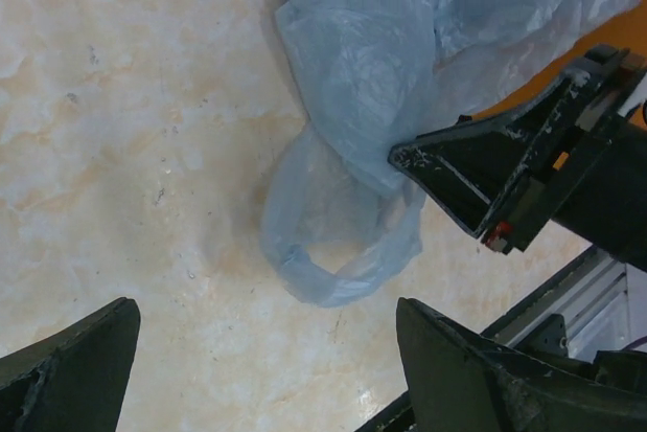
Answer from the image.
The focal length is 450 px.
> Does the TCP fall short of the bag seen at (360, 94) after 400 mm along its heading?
no
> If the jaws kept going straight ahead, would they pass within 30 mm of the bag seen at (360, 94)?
no
